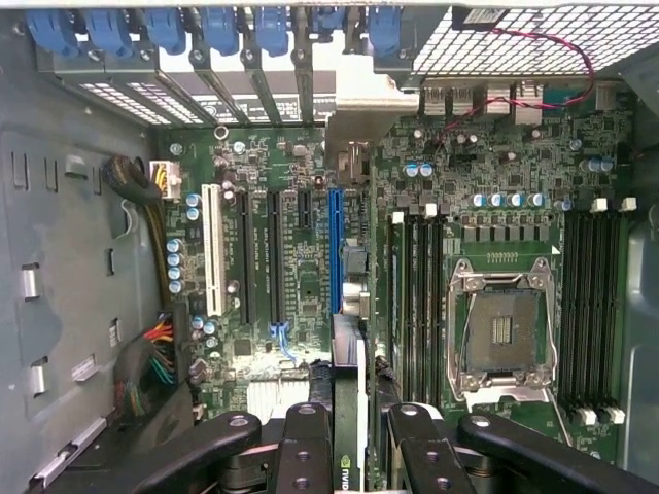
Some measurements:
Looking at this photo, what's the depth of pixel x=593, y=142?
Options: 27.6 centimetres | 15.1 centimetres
27.6 centimetres
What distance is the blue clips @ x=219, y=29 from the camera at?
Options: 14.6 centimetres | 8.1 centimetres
14.6 centimetres
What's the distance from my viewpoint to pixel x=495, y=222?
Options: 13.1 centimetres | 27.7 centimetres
27.7 centimetres
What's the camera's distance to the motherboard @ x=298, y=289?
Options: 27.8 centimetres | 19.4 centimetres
27.8 centimetres
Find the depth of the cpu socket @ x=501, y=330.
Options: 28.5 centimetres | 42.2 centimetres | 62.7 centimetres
28.5 centimetres
